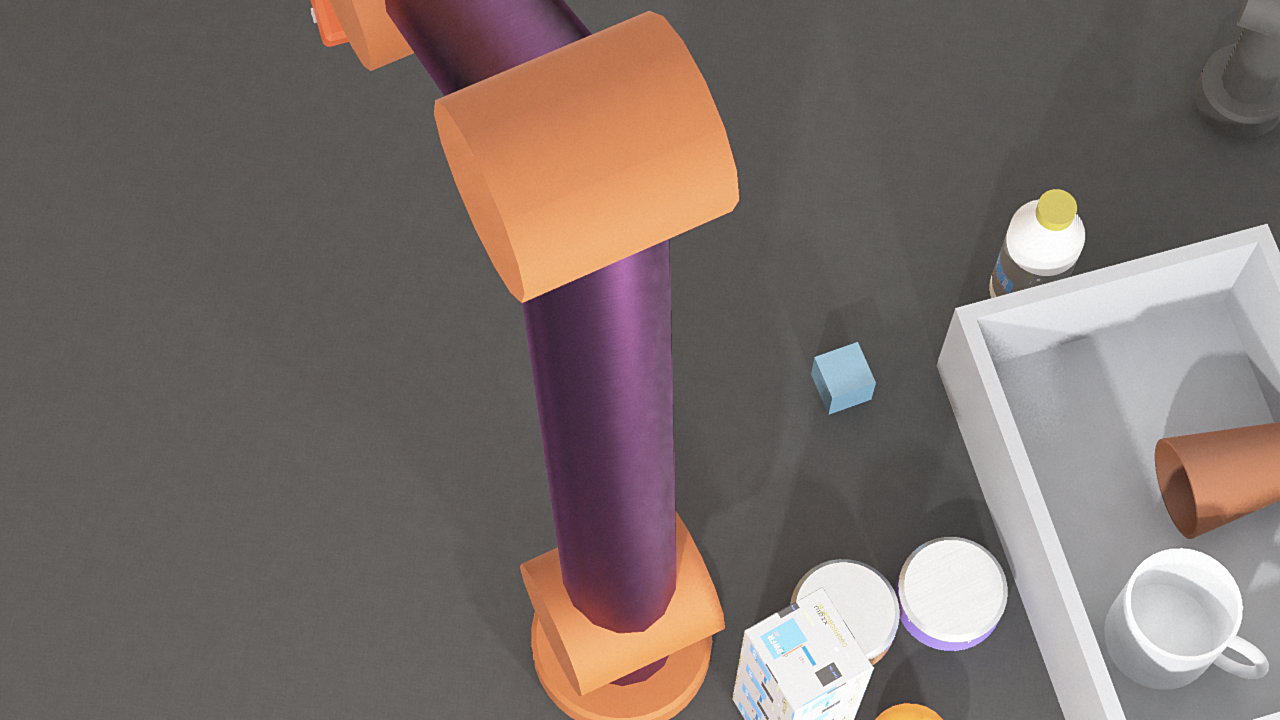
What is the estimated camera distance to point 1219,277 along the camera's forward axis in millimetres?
1948

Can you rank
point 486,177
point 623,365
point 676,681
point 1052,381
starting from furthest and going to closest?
point 1052,381 → point 676,681 → point 623,365 → point 486,177

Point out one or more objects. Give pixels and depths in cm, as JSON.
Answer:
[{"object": "box", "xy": [801, 665], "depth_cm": 168.4}, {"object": "can", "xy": [951, 593], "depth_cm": 187.6}]

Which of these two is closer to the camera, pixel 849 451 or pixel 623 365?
pixel 623 365

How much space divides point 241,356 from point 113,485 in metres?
0.147

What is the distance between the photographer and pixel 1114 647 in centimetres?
187.3

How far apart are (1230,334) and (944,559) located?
12.77 inches

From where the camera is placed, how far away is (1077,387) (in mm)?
1975

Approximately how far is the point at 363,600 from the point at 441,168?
0.383 metres

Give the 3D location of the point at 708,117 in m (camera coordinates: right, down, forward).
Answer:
(0.033, -0.115, 1.146)

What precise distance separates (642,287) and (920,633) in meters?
0.709

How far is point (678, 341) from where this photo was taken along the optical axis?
1991mm

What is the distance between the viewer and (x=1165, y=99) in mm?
2078

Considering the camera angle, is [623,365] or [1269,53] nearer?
[623,365]

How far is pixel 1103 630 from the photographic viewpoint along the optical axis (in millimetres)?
1899

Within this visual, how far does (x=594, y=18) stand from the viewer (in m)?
2.103

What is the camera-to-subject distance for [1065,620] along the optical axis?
5.895 feet

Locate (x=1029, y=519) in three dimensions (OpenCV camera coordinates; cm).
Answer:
(29.4, 12.0, 182.2)
